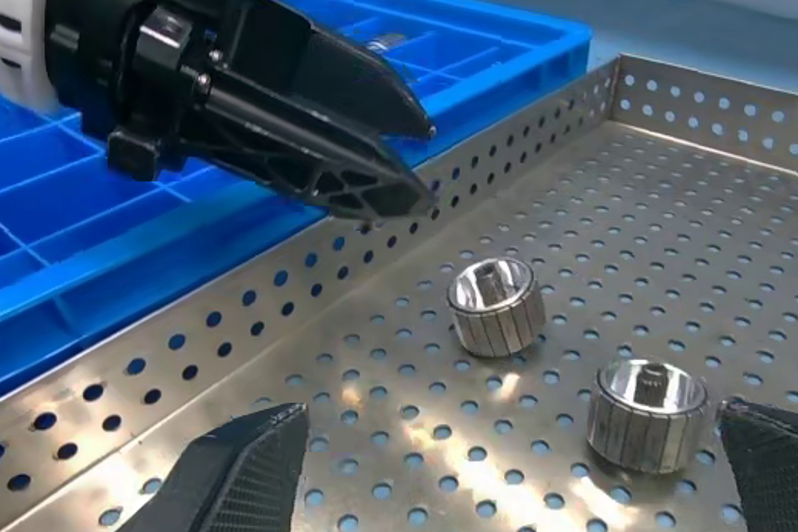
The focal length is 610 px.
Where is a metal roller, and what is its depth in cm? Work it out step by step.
Pixel: (494, 295)
Edges: (483, 260), (511, 354)
Span in the image = sqrt((511 - 483)^2 + (354 - 260)^2) = 98 px
True span: about 4.2 cm
Depth = focal length * true span / span in the image = 610 * 4.2 / 98 = 26.1 cm
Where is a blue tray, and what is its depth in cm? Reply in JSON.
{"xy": [37, 203], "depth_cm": 28.5}
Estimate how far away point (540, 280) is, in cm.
29.4
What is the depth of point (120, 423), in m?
0.220
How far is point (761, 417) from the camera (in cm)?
9.1
